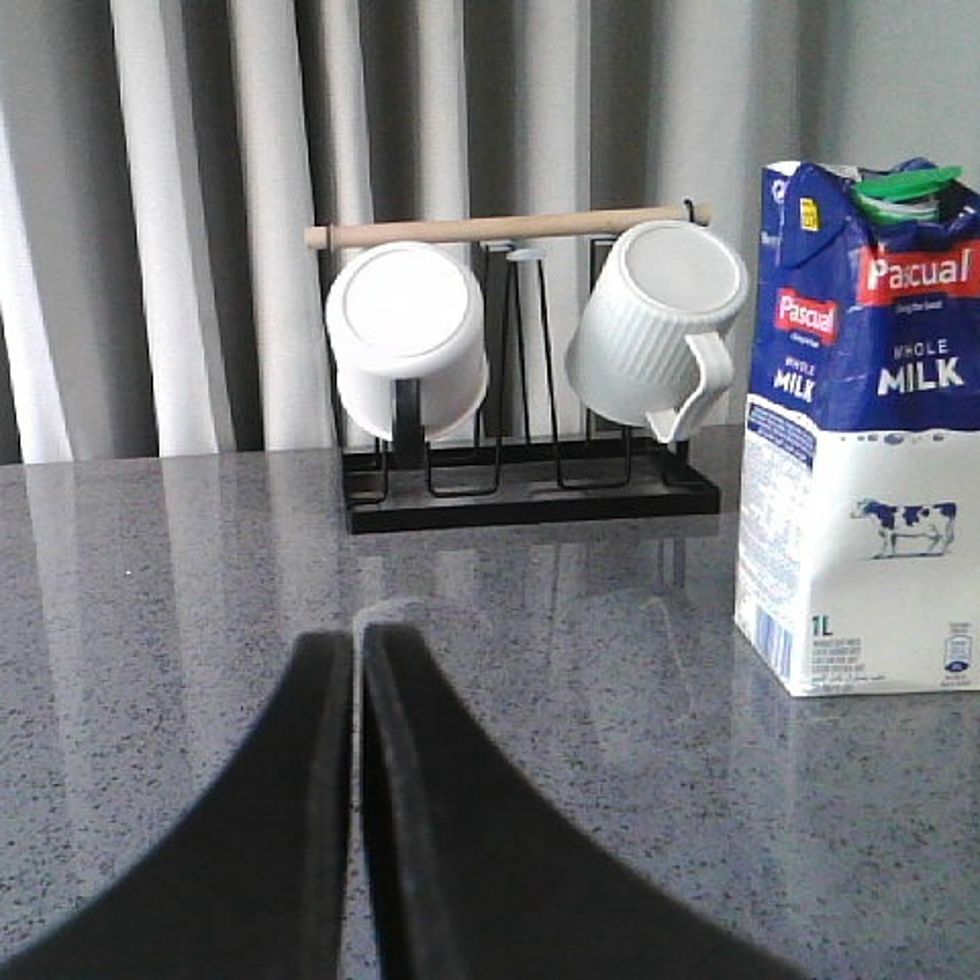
Input: gripper aperture needed for the cup at pixel [650, 362]? Roughly is fine.
Output: Roughly 83 millimetres
Input: I'd like the real length of the cup at pixel [650, 362], please. Roughly is fine.
Output: Roughly 117 millimetres
Input: What's the camera depth reading for the cup at pixel [650, 362]? Roughly is fine.
Output: Roughly 551 millimetres
